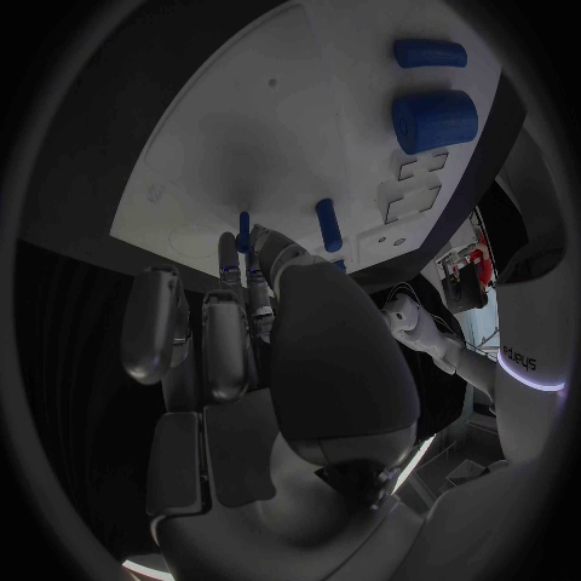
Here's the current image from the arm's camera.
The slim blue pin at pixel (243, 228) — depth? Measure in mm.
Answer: 130 mm
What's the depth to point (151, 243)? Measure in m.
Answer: 0.146 m
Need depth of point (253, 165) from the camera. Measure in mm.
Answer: 94 mm
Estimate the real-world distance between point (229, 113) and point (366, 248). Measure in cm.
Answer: 25.3 cm
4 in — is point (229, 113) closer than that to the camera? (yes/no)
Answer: yes
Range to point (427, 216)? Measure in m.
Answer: 0.194 m
